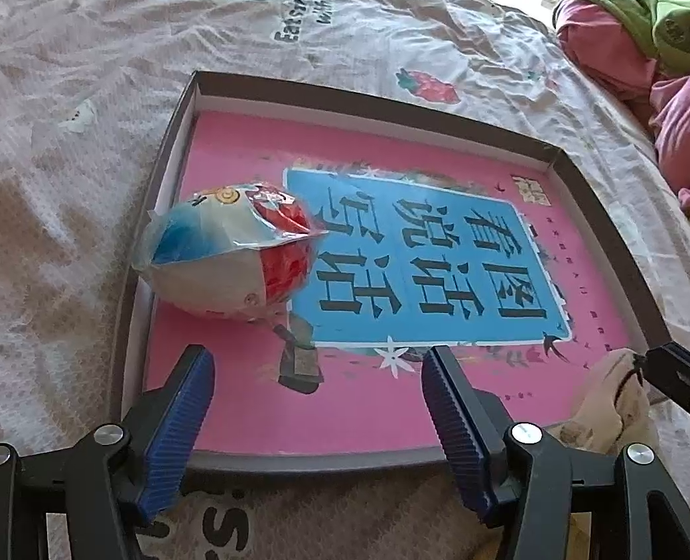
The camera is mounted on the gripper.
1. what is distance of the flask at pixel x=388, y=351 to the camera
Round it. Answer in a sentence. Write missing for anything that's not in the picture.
missing
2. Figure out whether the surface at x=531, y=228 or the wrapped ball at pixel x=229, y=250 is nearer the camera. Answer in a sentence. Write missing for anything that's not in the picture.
It looks like the wrapped ball at pixel x=229, y=250 is nearer.
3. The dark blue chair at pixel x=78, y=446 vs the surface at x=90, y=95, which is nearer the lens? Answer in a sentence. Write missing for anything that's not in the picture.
missing
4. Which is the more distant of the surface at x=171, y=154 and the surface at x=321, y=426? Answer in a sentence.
It's the surface at x=171, y=154.
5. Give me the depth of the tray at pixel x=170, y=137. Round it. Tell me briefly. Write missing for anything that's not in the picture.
Somewhere near 7 inches.
